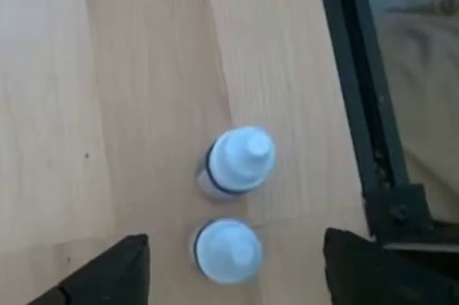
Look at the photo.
<question>To get the black frame rail at <351, 83> sliding toward the dark block at <458, 256>, which side of it do I hit, right or left, camera view?</question>
<answer>left</answer>
<question>If this photo were mirrored top-to-bottom, would the dark block at <458, 256> appear on the left or right of the black frame rail at <351, 83>?</question>
<answer>right</answer>
